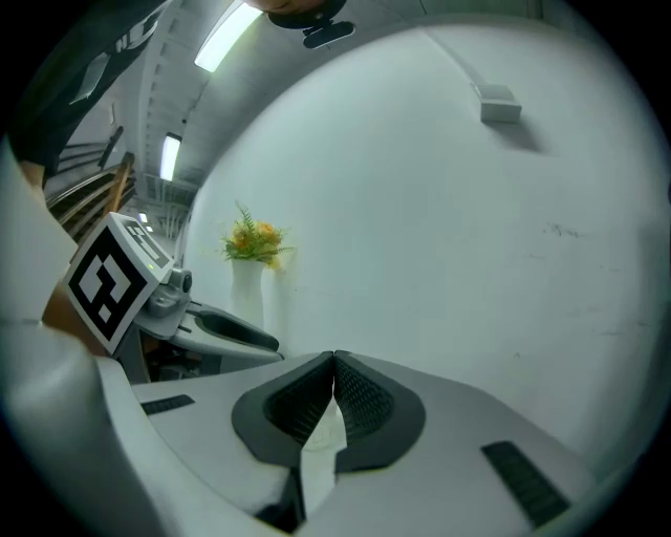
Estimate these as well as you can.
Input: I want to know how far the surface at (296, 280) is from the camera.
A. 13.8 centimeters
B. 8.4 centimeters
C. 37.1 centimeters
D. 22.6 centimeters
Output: C.
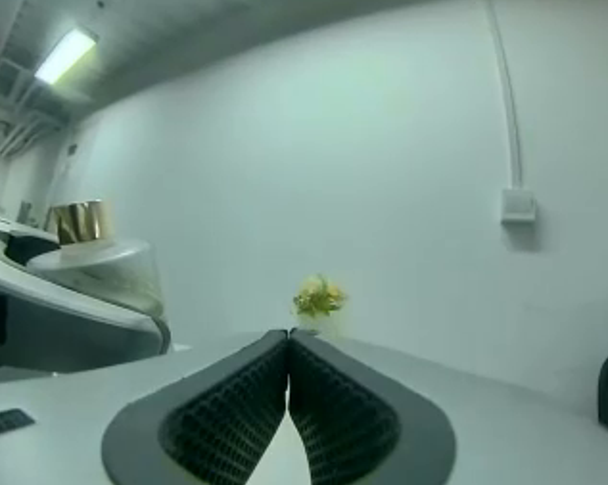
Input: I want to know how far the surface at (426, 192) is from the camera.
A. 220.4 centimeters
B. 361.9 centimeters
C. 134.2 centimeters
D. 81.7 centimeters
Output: D.
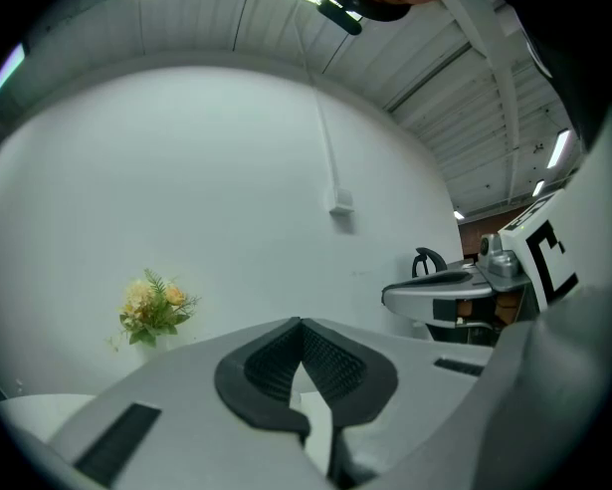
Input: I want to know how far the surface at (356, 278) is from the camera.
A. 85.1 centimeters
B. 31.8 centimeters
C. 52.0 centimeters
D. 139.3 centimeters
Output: C.
